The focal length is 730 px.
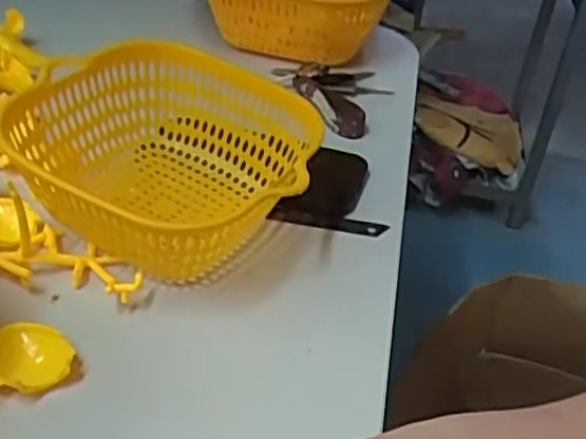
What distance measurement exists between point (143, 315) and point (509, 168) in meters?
1.491

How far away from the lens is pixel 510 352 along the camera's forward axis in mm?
1042

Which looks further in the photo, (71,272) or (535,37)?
(535,37)

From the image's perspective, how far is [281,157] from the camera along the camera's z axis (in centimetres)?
49.0

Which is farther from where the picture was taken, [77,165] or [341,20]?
[341,20]

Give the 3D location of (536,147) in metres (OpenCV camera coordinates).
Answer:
(0.664, -0.197, 1.976)

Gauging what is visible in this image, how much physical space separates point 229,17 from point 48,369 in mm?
431

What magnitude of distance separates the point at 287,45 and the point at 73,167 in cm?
29.3

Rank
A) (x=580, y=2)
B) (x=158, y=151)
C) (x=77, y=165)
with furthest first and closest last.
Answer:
(x=580, y=2) > (x=158, y=151) > (x=77, y=165)

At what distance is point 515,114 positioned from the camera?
2041 mm

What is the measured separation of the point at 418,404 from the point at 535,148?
1127 mm

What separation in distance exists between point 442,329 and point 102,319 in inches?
28.60

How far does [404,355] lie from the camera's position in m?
1.064

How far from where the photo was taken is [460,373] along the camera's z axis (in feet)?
3.520

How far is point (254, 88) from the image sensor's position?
1.612 feet

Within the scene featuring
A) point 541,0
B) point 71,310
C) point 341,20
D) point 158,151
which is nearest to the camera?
point 71,310

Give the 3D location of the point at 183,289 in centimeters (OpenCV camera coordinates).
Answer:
(-6.5, 4.1, 43.2)

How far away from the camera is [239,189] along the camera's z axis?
50.3cm

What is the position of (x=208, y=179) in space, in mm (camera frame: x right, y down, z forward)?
(-58, -27, 507)

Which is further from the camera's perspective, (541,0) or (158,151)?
(541,0)

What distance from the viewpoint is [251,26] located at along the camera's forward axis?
0.688m

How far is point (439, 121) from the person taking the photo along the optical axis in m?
1.705

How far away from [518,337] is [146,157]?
0.698m
